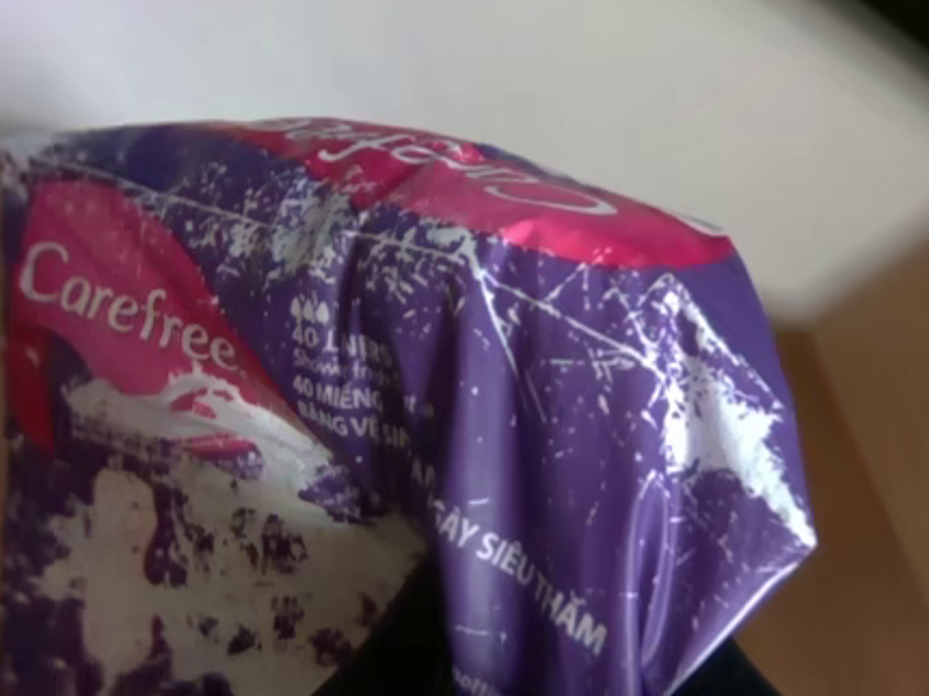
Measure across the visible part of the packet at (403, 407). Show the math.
Actual size ~ 10.7 cm
Edge pixels: (9, 407), (789, 407)
Size in the image = 789 - 9 = 780 px
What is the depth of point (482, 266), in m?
0.082
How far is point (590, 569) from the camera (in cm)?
7.0
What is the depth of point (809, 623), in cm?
74.6
